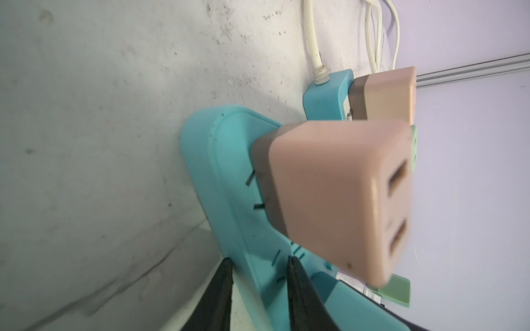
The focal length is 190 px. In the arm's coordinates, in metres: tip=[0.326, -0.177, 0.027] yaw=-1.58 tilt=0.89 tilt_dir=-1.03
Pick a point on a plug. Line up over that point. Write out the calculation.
Plug: at (326, 101)
Where the gripper would land: (258, 270)
Offset right in the image ≈ 0.085 m
Offset up in the image ≈ 0.096 m
Image right, in the arm's axes = (cos(yaw), sin(yaw)) = (cos(-1.58), sin(-1.58)) = (-0.009, -1.000)
Image up, in the arm's axes = (-sin(yaw), cos(yaw)) = (1.000, -0.009)
Move = offset right × image right + offset up × image up = 0.085 × (-0.009, -1.000) + 0.096 × (1.000, -0.009) = (0.095, -0.086) m
Goal = tip + move = (0.326, -0.177) + (0.095, -0.086) = (0.421, -0.263) m
Length of the move = √(0.095² + (-0.086)²) = 0.128 m
Lined up before moving (within 0.02 m)? 0.128 ≥ 0.02, so no
